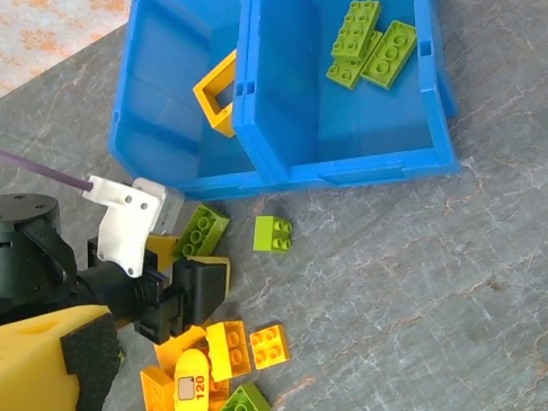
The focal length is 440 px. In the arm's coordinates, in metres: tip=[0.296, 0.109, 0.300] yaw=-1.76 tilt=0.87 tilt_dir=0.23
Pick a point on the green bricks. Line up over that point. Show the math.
Green bricks: at (363, 44)
Going straight down, the gripper lands at: (496, 310)
Error right in the image ≈ -0.090 m
Error up in the image ≈ 0.243 m
Image right, in the arm's axes = (cos(yaw), sin(yaw)) = (cos(-1.76), sin(-1.76)) = (-0.188, -0.982)
Image up, in the arm's axes = (-sin(yaw), cos(yaw)) = (0.982, -0.188)
Move = error right × image right + error up × image up = -0.090 × (-0.188, -0.982) + 0.243 × (0.982, -0.188) = (0.256, 0.043) m
New position = tip + move = (0.296, 0.109) + (0.256, 0.043) = (0.552, 0.152) m
Distance to move = √(0.256² + 0.043²) = 0.260 m
Lined up before moving (within 0.02 m)? 0.260 ≥ 0.02, so no
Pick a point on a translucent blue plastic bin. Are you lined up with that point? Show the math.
Translucent blue plastic bin: at (351, 168)
Going straight down, the gripper lands at: (496, 310)
Error right in the image ≈ -0.095 m
Error up in the image ≈ 0.111 m
Image right, in the arm's axes = (cos(yaw), sin(yaw)) = (cos(-1.76), sin(-1.76)) = (-0.188, -0.982)
Image up, in the arm's axes = (-sin(yaw), cos(yaw)) = (0.982, -0.188)
Move = error right × image right + error up × image up = -0.095 × (-0.188, -0.982) + 0.111 × (0.982, -0.188) = (0.127, 0.072) m
New position = tip + move = (0.296, 0.109) + (0.127, 0.072) = (0.423, 0.181) m
Distance to move = √(0.127² + 0.072²) = 0.146 m
Lined up (within 0.02 m)? 0.146 ≥ 0.02, so no
